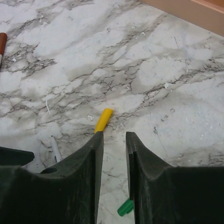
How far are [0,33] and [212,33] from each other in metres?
0.368

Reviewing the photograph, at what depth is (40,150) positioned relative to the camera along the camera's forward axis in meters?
0.299

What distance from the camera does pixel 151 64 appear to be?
26.6cm

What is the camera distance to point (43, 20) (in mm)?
342

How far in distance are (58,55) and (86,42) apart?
0.055 meters

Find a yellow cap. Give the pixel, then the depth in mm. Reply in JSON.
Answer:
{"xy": [103, 120], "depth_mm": 264}

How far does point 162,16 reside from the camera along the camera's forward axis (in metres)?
0.274

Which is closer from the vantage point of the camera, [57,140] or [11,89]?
[57,140]

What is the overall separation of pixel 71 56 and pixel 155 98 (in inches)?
6.19

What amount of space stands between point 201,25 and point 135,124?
168mm

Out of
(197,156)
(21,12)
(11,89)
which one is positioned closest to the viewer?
(197,156)

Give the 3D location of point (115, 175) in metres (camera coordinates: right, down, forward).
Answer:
(0.005, 0.089, 0.256)

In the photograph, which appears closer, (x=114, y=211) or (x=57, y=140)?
(x=114, y=211)

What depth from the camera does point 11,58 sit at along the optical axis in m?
0.350

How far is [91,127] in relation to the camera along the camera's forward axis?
0.279m

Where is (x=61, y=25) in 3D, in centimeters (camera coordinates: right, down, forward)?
(-8.8, -15.2, 32.8)

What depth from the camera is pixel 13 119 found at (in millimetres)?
325

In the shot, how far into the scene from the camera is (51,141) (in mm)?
295

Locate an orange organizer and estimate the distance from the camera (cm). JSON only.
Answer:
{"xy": [215, 18], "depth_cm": 22.6}

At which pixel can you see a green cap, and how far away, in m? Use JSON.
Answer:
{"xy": [124, 207], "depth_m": 0.237}
